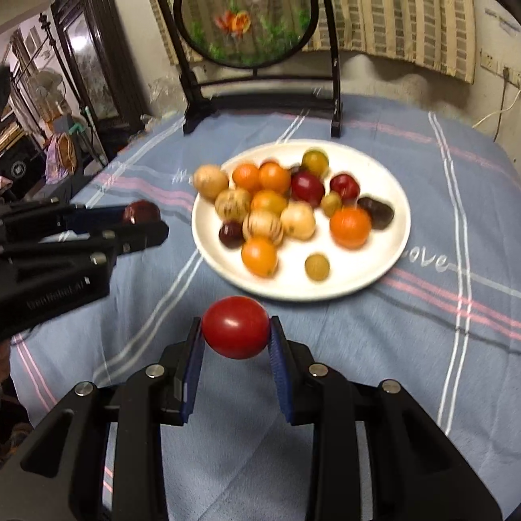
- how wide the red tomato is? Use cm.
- About 3 cm.
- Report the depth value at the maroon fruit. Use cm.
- About 15 cm.
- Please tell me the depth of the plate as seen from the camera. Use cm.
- About 19 cm.
